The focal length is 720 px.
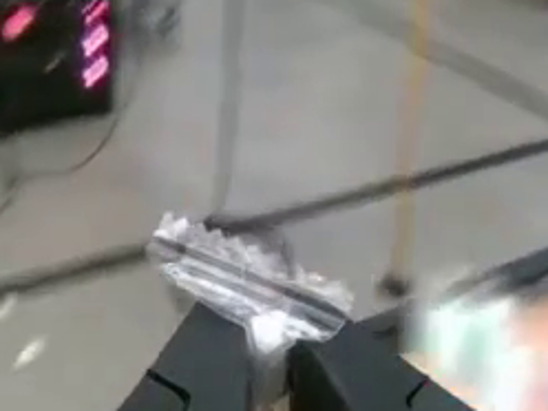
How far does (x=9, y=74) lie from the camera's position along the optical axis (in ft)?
7.474

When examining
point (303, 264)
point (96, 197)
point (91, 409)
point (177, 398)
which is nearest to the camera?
point (177, 398)

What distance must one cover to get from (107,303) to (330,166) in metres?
0.972

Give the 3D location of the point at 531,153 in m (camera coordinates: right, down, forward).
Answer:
(0.898, -0.185, 2.624)

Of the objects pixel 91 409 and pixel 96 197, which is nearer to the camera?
pixel 91 409

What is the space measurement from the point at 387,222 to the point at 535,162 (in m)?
0.721

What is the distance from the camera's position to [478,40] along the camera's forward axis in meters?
3.549

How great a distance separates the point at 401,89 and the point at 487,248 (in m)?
1.077

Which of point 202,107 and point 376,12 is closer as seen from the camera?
point 202,107

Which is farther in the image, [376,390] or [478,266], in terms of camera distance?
[478,266]

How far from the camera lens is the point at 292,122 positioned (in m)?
2.658

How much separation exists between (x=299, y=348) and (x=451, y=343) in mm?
205

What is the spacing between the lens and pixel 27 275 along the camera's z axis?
179.4 centimetres

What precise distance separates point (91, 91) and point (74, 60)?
0.440ft

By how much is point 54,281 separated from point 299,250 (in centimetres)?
66.7

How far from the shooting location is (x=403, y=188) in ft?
7.613

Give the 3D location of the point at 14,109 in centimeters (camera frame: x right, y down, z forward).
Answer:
(-87.9, -32.5, 233.9)

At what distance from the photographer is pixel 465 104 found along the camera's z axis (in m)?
2.888

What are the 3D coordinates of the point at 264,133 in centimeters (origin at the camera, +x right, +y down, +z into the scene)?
(-4.2, -25.5, 255.2)

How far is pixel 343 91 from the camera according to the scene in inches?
115.18

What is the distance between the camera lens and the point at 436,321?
28.4 centimetres

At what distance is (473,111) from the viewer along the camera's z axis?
2835 mm

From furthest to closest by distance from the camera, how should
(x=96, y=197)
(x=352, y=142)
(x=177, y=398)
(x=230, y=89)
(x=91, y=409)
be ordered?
1. (x=230, y=89)
2. (x=352, y=142)
3. (x=96, y=197)
4. (x=91, y=409)
5. (x=177, y=398)
